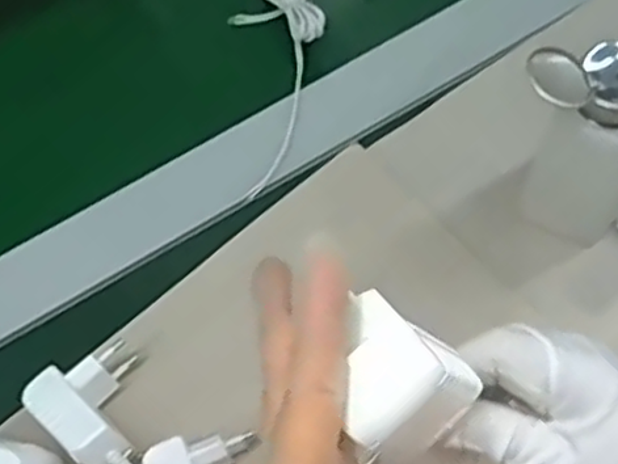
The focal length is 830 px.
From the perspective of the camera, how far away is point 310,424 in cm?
24.8

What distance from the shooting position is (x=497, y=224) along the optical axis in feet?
1.736

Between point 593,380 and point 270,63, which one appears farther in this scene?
point 270,63

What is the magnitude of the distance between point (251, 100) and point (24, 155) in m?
0.175

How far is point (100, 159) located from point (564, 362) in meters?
0.463

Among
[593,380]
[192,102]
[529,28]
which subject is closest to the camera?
[593,380]

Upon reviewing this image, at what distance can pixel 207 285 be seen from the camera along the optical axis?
0.523m

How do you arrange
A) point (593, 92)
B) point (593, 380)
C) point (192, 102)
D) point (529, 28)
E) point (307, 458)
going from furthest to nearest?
point (192, 102)
point (529, 28)
point (593, 92)
point (593, 380)
point (307, 458)

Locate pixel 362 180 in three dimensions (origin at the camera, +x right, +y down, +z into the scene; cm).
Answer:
(3.4, -3.1, 52.8)

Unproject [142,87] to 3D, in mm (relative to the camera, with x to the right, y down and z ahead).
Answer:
(-124, -107, 676)

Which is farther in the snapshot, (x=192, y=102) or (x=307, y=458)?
(x=192, y=102)

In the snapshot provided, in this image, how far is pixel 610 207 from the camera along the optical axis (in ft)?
1.692

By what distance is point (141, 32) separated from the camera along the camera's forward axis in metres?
0.666

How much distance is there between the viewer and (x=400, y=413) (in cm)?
25.6

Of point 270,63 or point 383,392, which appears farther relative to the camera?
point 270,63

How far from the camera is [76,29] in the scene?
0.663 metres

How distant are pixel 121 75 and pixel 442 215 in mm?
290

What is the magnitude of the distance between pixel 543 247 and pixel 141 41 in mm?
342

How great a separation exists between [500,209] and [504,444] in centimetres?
24.0

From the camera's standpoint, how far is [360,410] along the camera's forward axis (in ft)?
0.845

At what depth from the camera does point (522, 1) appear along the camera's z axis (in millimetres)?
605

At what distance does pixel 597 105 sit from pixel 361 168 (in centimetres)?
16.4

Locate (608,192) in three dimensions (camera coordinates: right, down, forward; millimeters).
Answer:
(189, -26, 518)
